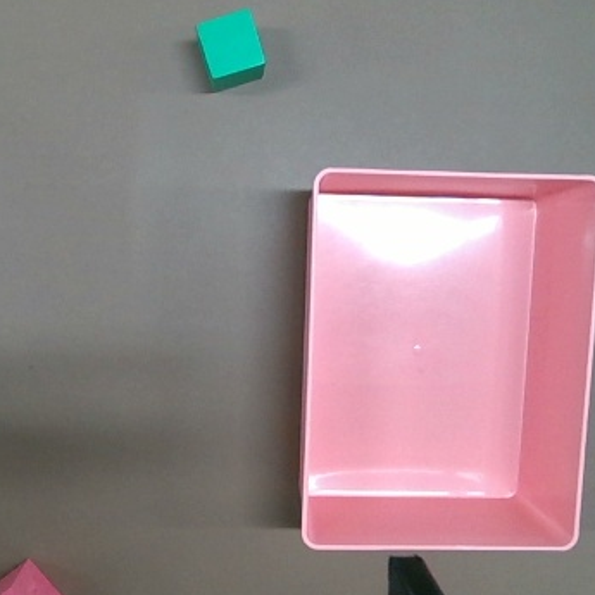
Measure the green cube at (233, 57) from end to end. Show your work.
Actual size ≈ 5.8 cm
Edges: (222, 17), (241, 83)
Size in the image = √((241 − 222)² + (83 − 17)²) = 69 px
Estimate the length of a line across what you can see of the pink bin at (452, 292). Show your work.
Actual size ≈ 25.4 cm
Edges: (305, 357), (591, 367)
Size in the image = √((591 − 305)² + (367 − 357)²) = 286 px
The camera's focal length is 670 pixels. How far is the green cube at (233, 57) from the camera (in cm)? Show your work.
Depth = focal length × actual size ÷ size in the image = 670 × 5.8 ÷ 69 = 56.3 cm
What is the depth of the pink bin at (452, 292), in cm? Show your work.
Depth = focal length × actual size ÷ size in the image = 670 × 25.4 ÷ 286 = 59.5 cm
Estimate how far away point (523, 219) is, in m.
0.644
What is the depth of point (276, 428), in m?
0.662
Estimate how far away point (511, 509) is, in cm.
64.9
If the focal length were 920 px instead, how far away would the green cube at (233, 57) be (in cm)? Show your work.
Depth = focal length × actual size ÷ size in the image = 920 × 5.8 ÷ 69 = 77.3 cm
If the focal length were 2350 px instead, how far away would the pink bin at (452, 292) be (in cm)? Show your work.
Depth = focal length × actual size ÷ size in the image = 2350 × 25.4 ÷ 286 = 208.7 cm
